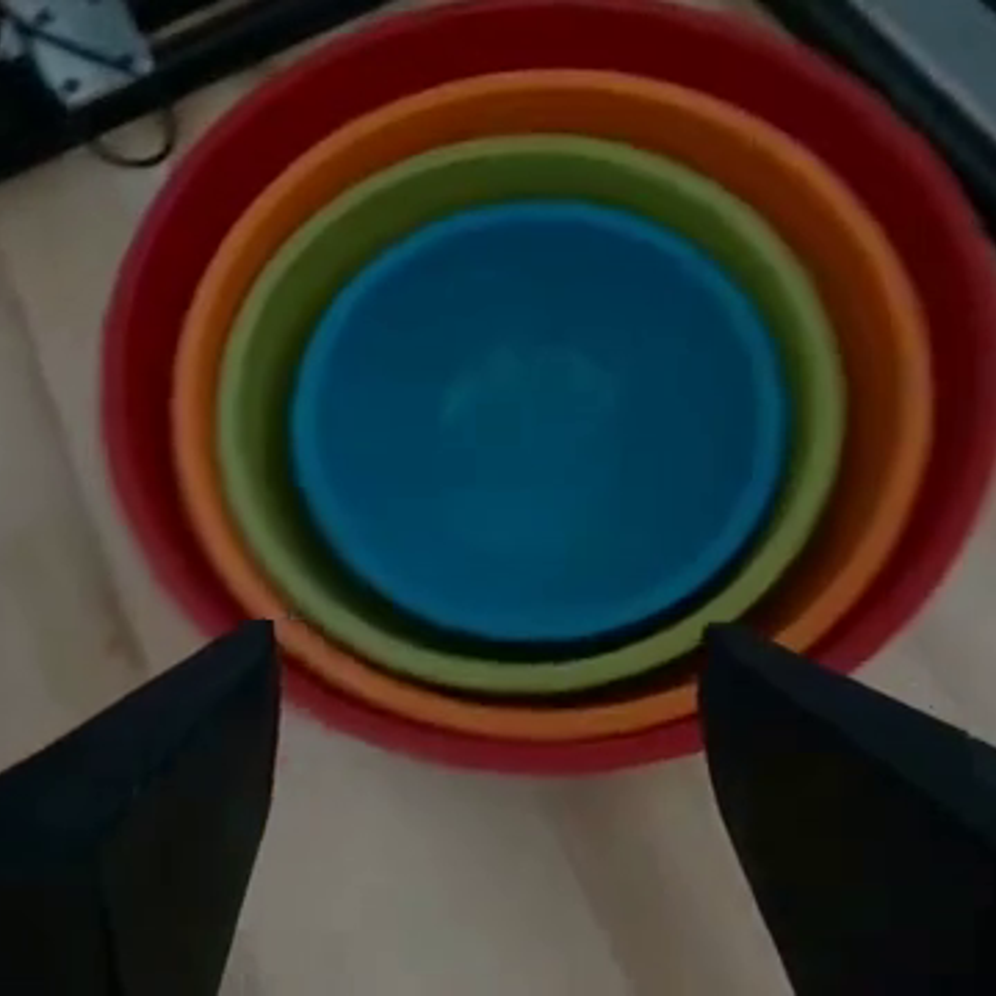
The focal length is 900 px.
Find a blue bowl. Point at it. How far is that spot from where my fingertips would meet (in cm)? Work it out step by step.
Where the fingertips would meet: pixel (490, 655), depth ≈ 10.9 cm
Blue bowl: pixel (538, 430), depth ≈ 31.4 cm
Ahead = object depth − fingertip depth = 31.4 − 10.9 = 20.5 cm
Right of the fingertips ≈ 3.7 cm
Down from the fingertips ≈ -4.4 cm
Total distance = √(ahead² + right² + down²) = √(20.5² + 3.7² + (-4.4)²) = 21.3 cm
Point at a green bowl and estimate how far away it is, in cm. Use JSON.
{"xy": [518, 167], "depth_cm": 31.1}
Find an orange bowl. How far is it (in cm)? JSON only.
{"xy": [654, 114], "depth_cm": 29.6}
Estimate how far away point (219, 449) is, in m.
0.28
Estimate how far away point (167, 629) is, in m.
0.35
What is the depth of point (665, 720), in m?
0.22
